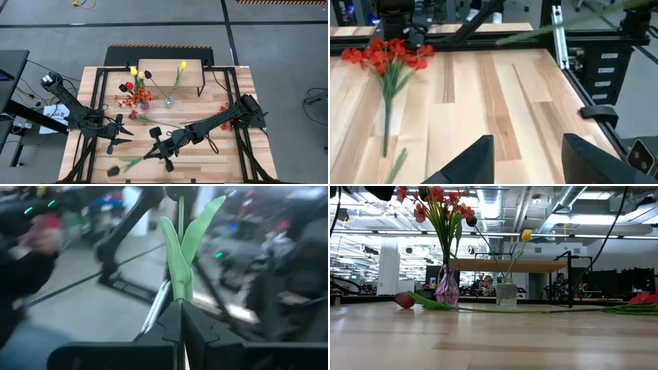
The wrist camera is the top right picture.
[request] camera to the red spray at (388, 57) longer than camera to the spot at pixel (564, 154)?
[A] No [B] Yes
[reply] [B]
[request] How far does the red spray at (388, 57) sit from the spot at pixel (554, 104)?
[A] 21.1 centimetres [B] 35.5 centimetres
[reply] [B]
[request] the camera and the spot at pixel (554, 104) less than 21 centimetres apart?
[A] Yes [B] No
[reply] [B]
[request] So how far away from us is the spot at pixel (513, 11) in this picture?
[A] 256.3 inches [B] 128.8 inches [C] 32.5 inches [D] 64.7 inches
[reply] [B]
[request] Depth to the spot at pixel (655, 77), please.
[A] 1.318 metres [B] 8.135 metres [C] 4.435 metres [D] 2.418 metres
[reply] [D]
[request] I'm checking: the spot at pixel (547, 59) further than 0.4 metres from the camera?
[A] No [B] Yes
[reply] [B]
